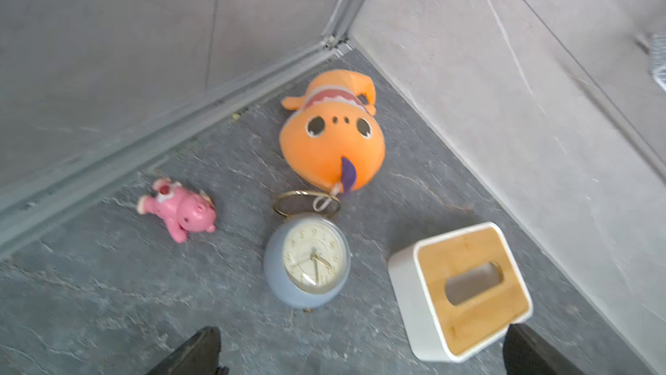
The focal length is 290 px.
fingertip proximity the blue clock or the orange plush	the blue clock
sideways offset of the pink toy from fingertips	17.0 centimetres to the left
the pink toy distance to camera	26.7 centimetres
